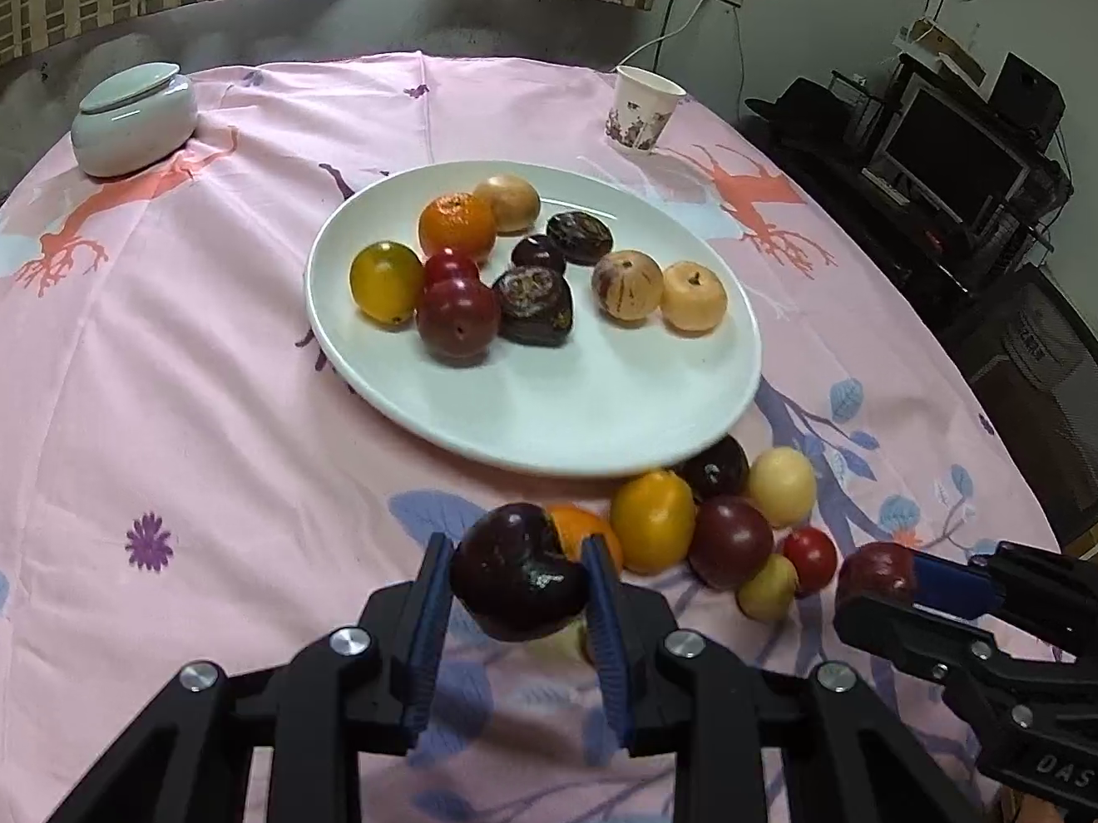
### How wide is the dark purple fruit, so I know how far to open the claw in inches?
Around 1.0 inches

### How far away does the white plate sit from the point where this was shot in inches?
Around 9.5 inches

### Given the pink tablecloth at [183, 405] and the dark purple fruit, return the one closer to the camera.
The dark purple fruit

